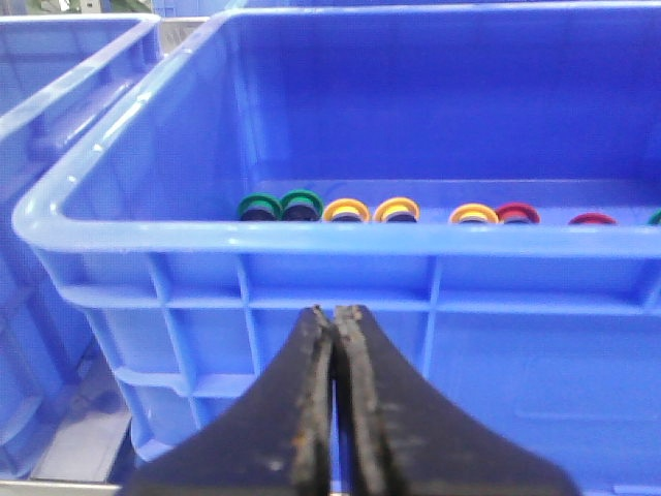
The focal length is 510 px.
Operator: Can you tell me which is farther away, the surface at (x=225, y=142) or the surface at (x=40, y=191)? Answer in a sentence.
Robot: The surface at (x=225, y=142) is further away.
Operator: Assess if the surface at (x=363, y=365) is at a larger distance from the camera than the surface at (x=231, y=163).
Robot: No.
Operator: which is deeper the surface at (x=272, y=234) or the surface at (x=346, y=321)
Answer in a sentence.
Robot: The farther one is the surface at (x=272, y=234).
Operator: What's the straight distance from the surface at (x=363, y=365) over to the surface at (x=231, y=163)? Tell me briefly.
Robot: ~352 mm
Operator: what depth is the surface at (x=63, y=341) at
Tell me briefly.
Robot: About 283 mm.
